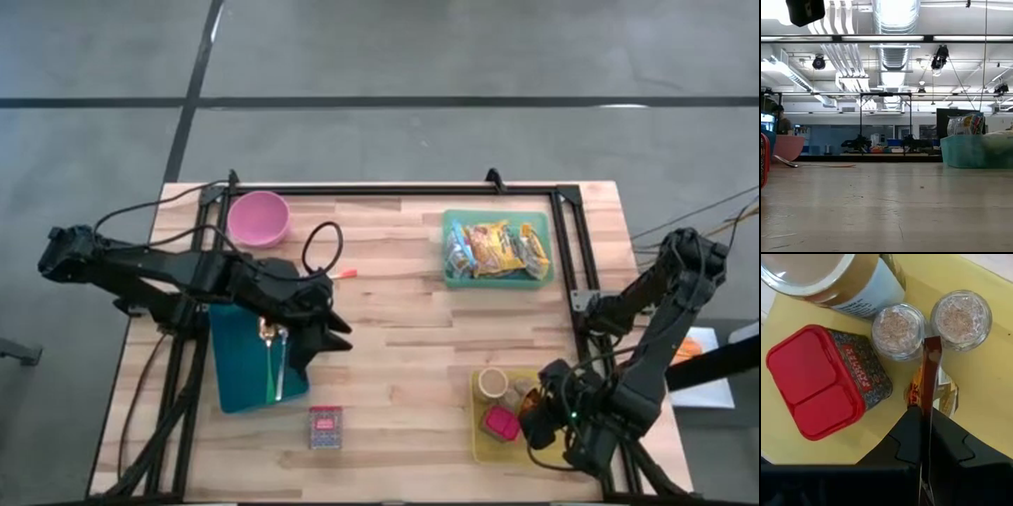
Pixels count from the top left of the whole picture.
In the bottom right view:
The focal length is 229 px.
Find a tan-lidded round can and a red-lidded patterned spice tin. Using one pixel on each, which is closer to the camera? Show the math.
Tan-lidded round can: pixel (824, 274), depth: about 9.8 cm
Red-lidded patterned spice tin: pixel (827, 380), depth: about 13.5 cm
Depths: 9.8 < 13.5
Closer to the camera: tan-lidded round can
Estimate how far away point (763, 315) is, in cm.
23.3
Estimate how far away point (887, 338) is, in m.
0.149
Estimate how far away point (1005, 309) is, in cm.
18.7
